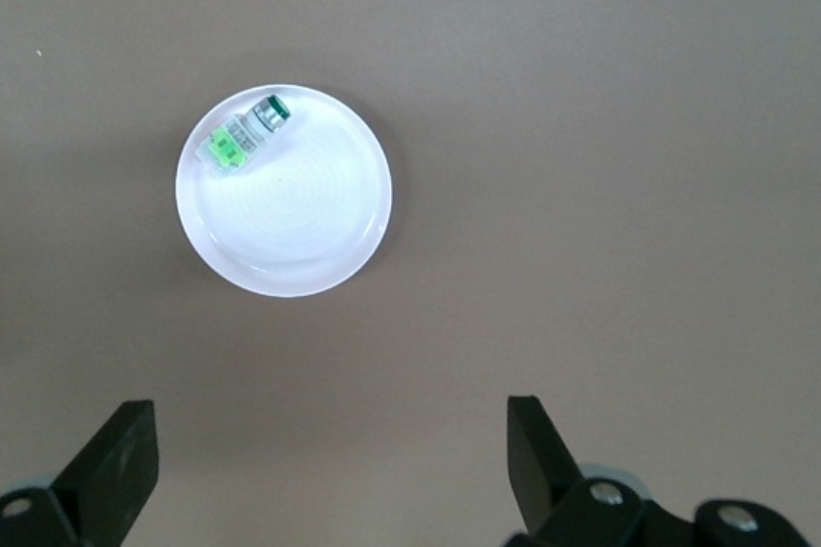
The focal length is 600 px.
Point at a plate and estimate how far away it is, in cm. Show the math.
Location: (291, 224)
Edges: (176, 191), (390, 191)
Span in the image = 390 - 176 = 214 px
True span: about 18.3 cm
Depth = focal length * true span / span in the image = 600 * 18.3 / 214 = 51.3 cm
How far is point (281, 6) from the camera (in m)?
0.493
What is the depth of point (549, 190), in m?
0.521
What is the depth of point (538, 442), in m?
0.124
